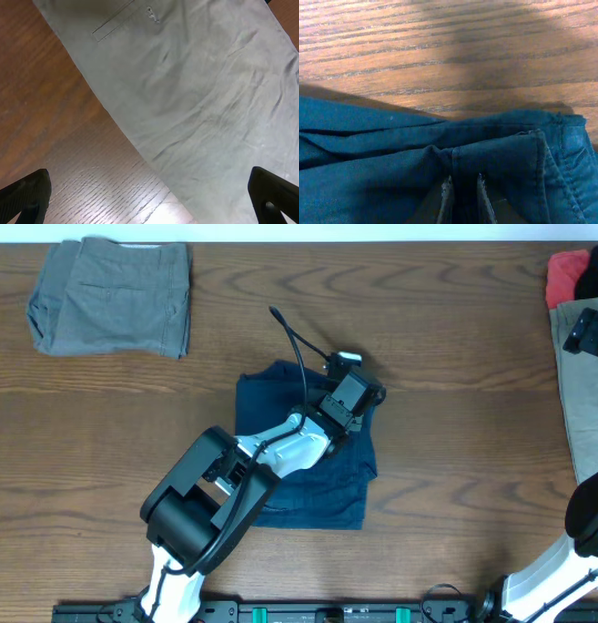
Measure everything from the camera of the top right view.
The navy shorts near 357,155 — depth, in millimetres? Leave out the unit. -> 115
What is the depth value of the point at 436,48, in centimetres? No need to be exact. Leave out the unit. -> 12
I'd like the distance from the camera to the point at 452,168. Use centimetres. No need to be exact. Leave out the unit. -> 10
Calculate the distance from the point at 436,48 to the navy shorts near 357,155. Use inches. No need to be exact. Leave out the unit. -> 3
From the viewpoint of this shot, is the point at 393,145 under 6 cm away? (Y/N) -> N
